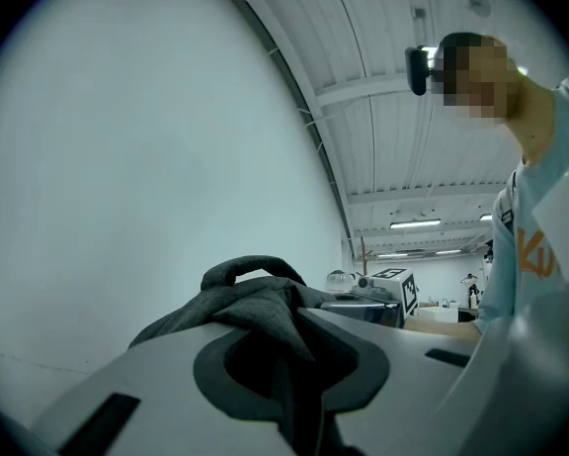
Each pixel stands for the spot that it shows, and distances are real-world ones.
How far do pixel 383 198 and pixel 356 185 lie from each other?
58.9 cm

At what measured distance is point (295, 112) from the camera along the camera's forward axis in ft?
4.081

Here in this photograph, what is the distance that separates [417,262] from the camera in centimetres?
481.6

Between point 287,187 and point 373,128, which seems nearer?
point 287,187

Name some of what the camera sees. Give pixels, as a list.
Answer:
- top carry handle (248, 270)

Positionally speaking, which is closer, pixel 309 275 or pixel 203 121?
pixel 203 121

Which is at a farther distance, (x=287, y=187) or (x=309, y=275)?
(x=309, y=275)

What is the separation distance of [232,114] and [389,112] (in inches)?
70.29

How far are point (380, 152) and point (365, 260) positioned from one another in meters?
1.548

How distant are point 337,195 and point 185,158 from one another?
2707mm

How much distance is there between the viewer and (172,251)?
10.94 inches

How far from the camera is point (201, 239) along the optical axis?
0.349 meters

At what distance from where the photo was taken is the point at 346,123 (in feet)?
4.940

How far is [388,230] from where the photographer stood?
3793mm

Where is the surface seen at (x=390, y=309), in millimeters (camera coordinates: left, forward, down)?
(-153, 171, 116)

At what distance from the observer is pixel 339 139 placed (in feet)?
5.708

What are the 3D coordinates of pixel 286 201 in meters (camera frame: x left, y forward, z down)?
(-0.014, 0.832, -0.150)

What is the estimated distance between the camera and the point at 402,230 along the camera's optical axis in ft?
11.598
